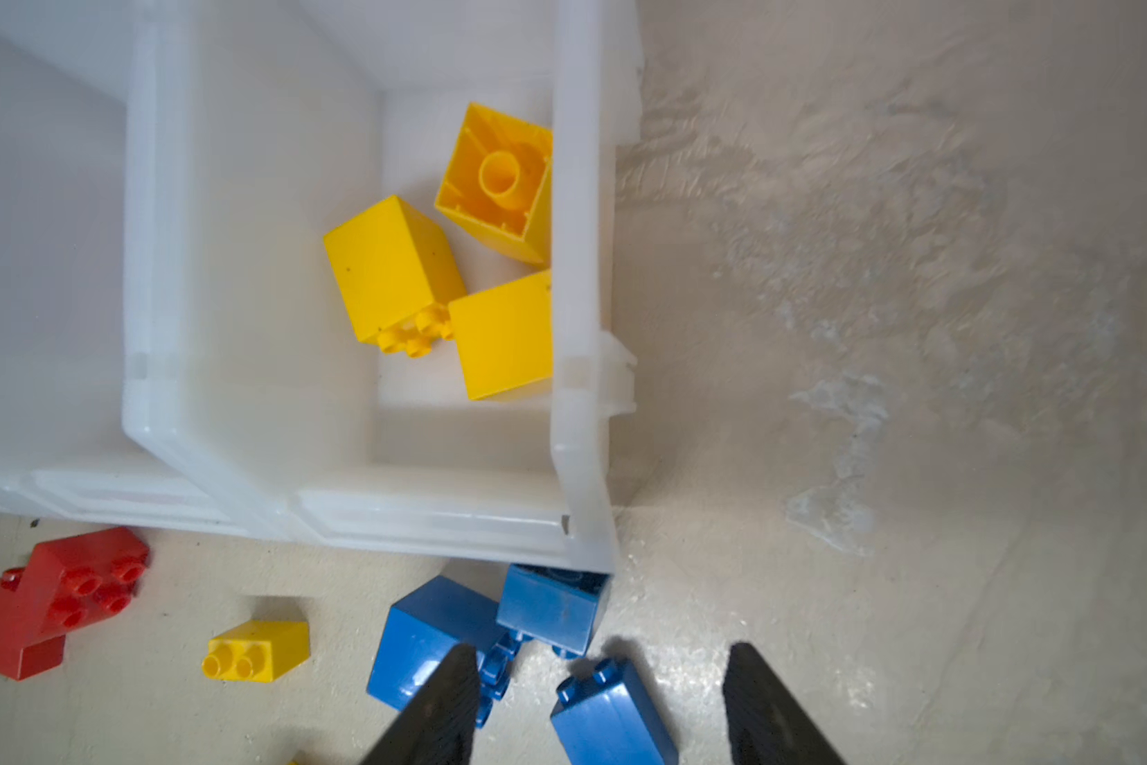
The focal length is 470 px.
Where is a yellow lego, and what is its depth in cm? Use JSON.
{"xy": [390, 255], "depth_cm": 16.0}
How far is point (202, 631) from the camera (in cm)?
22.1
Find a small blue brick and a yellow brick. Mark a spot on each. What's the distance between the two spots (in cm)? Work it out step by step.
Small blue brick: pixel (611, 732), depth ≈ 16.5 cm
Yellow brick: pixel (256, 651), depth ≈ 19.1 cm
Gap in the image plane ≈ 14.6 cm
Depth gap = 19.1 - 16.5 = 2.6 cm
Straight-line distance = sqrt(gap in the image plane^2 + depth gap^2) = sqrt(14.6^2 + 2.6^2) = 14.8 cm
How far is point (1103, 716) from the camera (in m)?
0.148
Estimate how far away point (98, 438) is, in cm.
20.3
